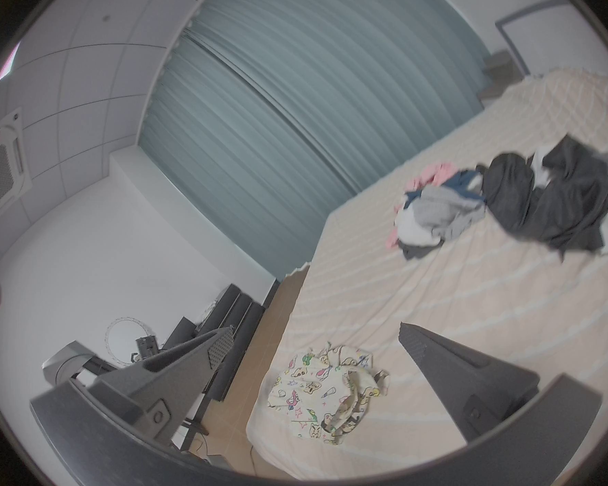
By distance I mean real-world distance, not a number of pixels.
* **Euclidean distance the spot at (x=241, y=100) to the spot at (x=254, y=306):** 7.2 ft.
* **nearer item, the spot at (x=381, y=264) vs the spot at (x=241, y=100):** The spot at (x=381, y=264).
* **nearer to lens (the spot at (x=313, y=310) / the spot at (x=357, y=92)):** The spot at (x=313, y=310).
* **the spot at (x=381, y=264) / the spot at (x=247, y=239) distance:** 6.3 ft.
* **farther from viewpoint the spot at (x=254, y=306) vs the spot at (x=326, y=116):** The spot at (x=254, y=306).
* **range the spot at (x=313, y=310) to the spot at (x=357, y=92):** 4.9 ft.
